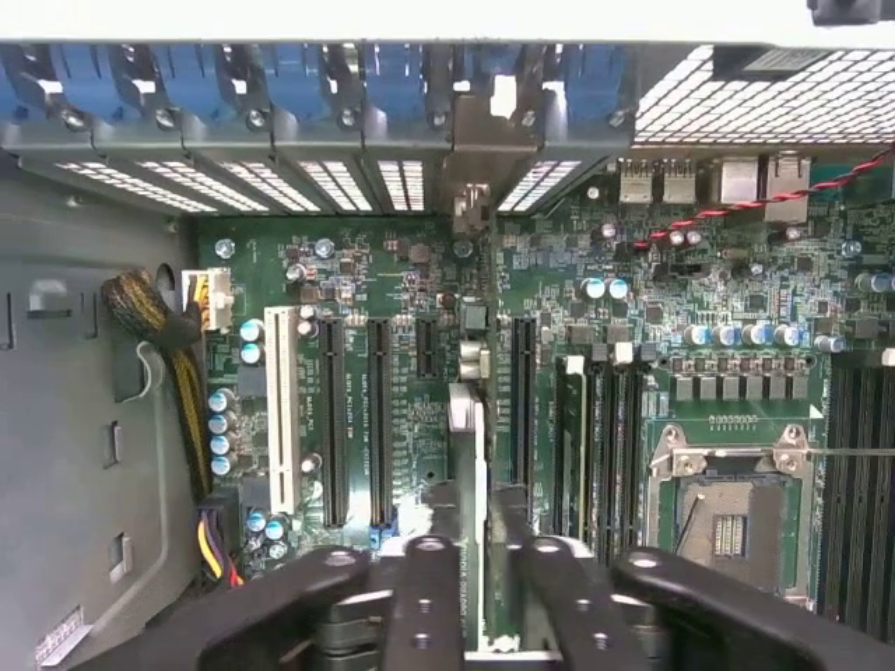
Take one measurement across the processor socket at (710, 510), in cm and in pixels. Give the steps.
Actual size ≈ 7.5 cm
Edge pixels: (648, 508), (809, 514)
Size in pixels = √((809 − 648)² + (514 − 508)²) = 161 px
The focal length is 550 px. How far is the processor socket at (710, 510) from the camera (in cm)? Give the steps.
Distance = focal length × actual size ÷ size in pixels = 550 × 7.5 ÷ 161 = 25.6 cm
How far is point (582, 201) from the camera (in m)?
0.233
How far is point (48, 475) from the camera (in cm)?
14.8
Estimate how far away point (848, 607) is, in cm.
25.1
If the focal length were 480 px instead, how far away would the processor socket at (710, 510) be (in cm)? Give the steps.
Distance = focal length × actual size ÷ size in pixels = 480 × 7.5 ÷ 161 = 22.4 cm
